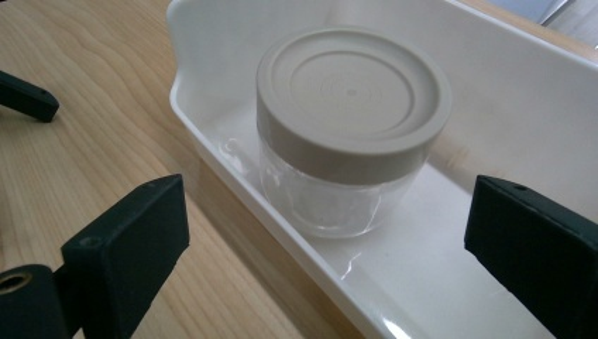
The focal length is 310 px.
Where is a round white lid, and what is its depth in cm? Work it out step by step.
Location: (354, 89)
Edge pixels: (258, 105), (449, 105)
Size in pixels = 449 - 258 = 191 px
Actual size: about 7.3 cm
Depth = focal length * actual size / size in pixels = 310 * 7.3 / 191 = 11.8 cm
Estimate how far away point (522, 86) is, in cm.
16.0
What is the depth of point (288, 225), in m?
0.13
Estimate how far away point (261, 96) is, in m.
0.12
